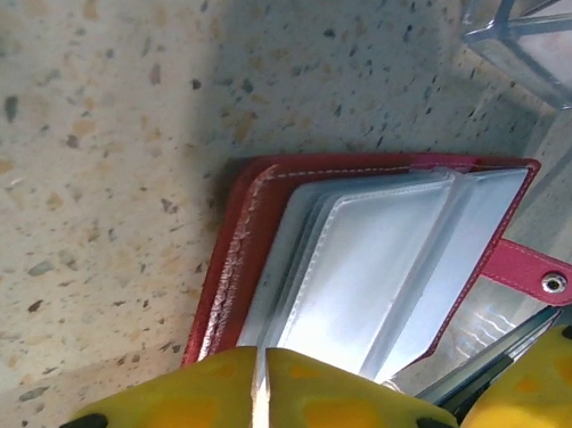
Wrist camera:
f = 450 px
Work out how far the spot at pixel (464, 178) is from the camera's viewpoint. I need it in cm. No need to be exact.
13 centimeters

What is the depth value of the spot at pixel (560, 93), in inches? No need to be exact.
6 inches

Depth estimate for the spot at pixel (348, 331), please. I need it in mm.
128 millimeters

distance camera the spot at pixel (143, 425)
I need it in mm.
62 millimeters

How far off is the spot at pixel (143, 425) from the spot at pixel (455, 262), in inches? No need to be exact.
5 inches

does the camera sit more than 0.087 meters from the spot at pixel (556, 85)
yes

